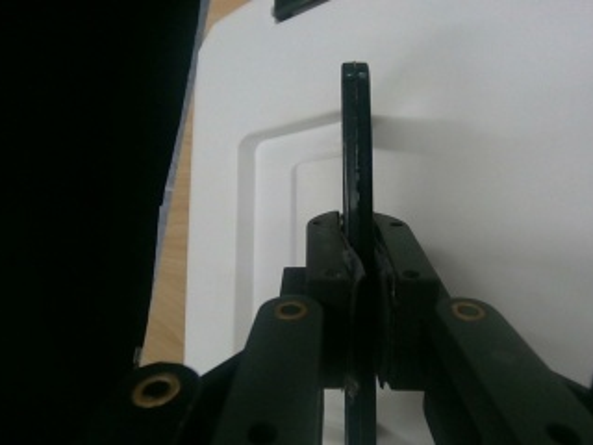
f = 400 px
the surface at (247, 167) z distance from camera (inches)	10.1
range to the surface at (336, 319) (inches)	3.3
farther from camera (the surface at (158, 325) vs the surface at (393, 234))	surface at (158, 325)
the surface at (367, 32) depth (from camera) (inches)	8.0
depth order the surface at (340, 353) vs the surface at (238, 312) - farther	surface at (238, 312)
